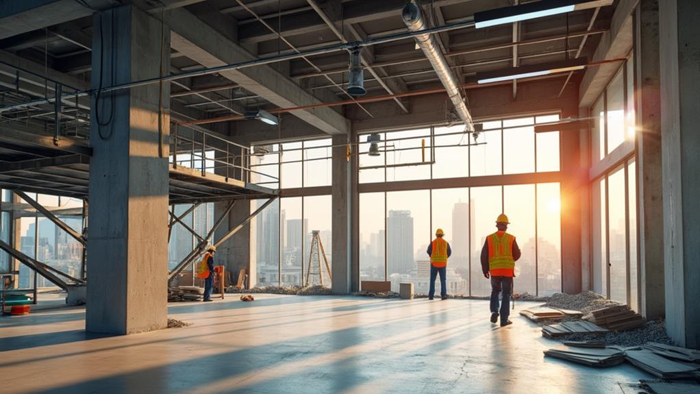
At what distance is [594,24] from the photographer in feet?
43.4

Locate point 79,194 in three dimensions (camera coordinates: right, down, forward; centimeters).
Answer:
(-874, -9, 1719)

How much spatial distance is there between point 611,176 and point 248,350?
418 inches

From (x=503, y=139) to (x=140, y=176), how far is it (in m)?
12.8

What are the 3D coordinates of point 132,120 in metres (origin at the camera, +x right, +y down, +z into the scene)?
(-4.10, -1.43, 10.01)

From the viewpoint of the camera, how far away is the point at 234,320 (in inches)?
462

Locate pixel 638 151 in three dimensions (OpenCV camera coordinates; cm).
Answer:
(548, -86, 1009)

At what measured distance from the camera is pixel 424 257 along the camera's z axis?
65.5 ft

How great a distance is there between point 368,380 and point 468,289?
43.9 ft

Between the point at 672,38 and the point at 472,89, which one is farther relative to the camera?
the point at 472,89

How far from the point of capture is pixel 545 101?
17.9m

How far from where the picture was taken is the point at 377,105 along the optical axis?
20.3m

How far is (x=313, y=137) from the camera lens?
843 inches

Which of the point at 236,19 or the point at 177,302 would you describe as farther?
the point at 177,302

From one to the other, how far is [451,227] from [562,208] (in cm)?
382

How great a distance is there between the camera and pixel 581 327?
9109 mm

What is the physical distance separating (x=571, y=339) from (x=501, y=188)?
10.4 metres

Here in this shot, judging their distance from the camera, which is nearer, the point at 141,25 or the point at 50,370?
the point at 50,370

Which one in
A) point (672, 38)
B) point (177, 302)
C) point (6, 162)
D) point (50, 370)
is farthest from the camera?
point (177, 302)

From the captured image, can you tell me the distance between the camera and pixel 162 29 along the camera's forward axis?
422 inches

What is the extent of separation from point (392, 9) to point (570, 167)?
8897 millimetres

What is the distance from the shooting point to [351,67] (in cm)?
978

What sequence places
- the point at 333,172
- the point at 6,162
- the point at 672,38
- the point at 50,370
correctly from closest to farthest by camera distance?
the point at 50,370 → the point at 672,38 → the point at 6,162 → the point at 333,172
